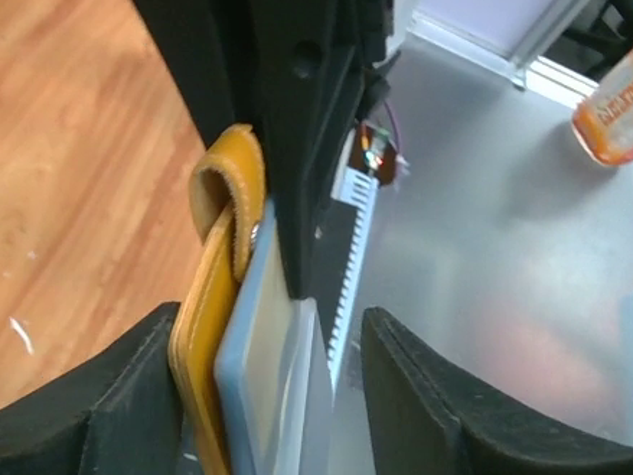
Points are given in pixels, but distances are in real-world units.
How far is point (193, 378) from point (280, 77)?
0.245 ft

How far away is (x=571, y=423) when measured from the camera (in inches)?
24.66

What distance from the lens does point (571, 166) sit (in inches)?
33.13

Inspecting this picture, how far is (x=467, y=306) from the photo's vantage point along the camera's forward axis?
2.140 feet

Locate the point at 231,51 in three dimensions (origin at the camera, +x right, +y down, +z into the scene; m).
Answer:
(-0.021, -0.045, 0.151)

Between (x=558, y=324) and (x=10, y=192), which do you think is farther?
(x=558, y=324)

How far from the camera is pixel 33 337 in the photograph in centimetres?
47.4

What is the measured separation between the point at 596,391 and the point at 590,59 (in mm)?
2198

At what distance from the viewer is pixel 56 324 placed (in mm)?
486

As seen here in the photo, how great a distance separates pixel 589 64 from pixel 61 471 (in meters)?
2.766

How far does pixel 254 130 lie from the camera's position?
166 millimetres

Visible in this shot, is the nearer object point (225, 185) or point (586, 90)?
point (225, 185)

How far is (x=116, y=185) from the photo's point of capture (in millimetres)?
570

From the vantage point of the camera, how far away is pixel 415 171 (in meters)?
0.729

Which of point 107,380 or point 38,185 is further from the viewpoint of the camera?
point 38,185

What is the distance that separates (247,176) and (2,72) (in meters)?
0.546

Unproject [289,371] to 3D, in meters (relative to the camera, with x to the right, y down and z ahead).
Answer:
(-0.009, 0.041, 0.190)

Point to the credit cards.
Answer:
(264, 380)
